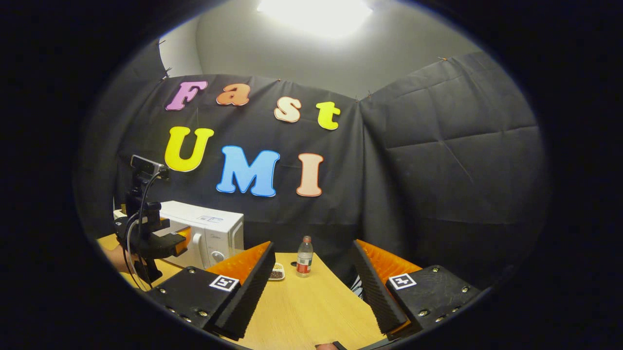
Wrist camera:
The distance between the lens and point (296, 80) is 118.1 centimetres.
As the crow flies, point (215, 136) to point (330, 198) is 84.9 centimetres.
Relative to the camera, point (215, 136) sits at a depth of 79.1 centimetres.
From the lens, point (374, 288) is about 7.3 centimetres away.
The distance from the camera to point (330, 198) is 97.2 centimetres.
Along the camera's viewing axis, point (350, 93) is 129.1 centimetres out.
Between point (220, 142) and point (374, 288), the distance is 99.5 centimetres.
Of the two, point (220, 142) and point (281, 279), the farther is point (220, 142).
